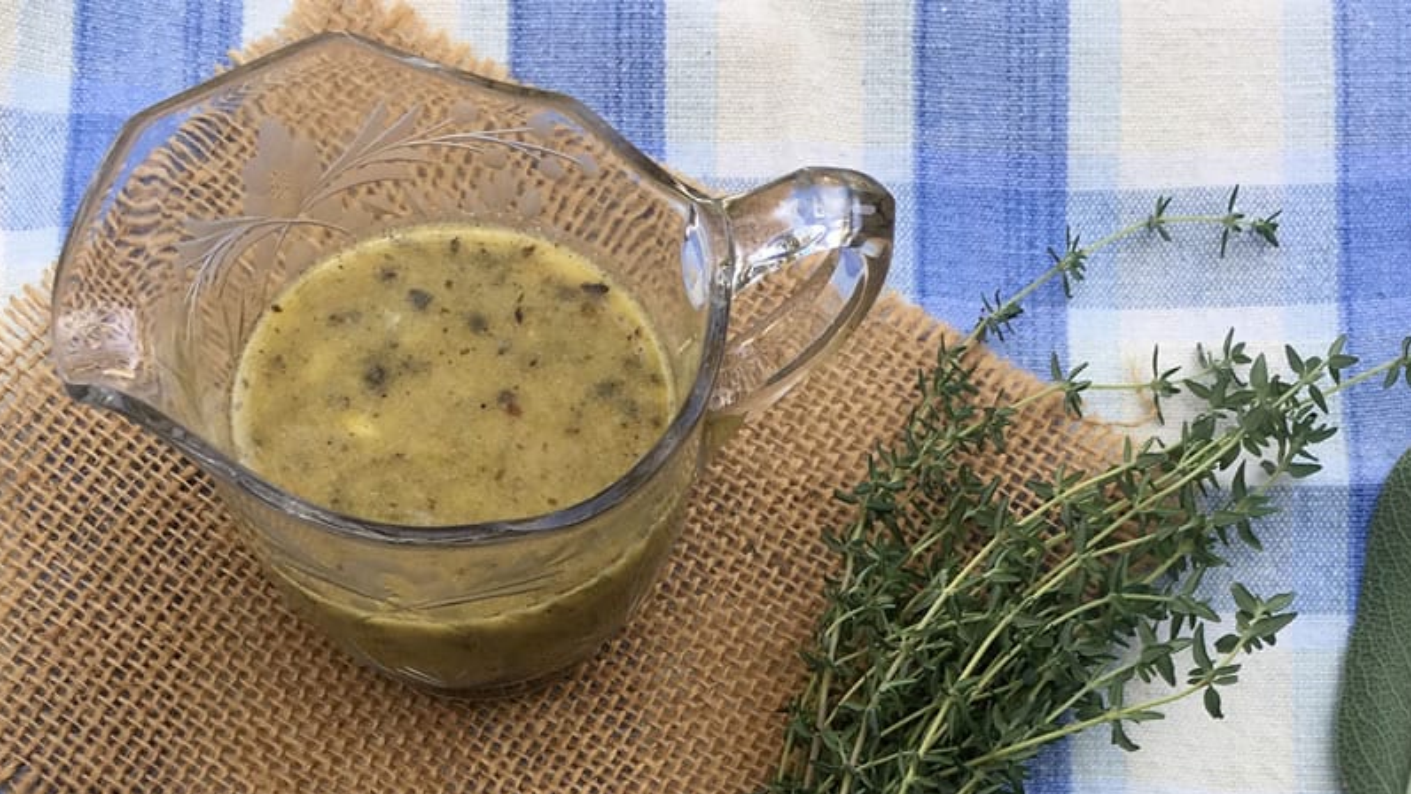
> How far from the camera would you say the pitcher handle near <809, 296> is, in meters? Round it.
0.38 meters
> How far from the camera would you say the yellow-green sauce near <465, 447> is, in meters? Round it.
0.38 meters
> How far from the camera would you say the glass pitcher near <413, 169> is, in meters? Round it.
0.40 meters
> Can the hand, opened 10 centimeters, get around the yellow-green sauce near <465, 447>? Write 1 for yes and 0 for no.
1
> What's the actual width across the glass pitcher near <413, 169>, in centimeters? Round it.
9 centimeters
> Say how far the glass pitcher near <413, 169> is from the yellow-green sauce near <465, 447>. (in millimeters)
53 millimeters
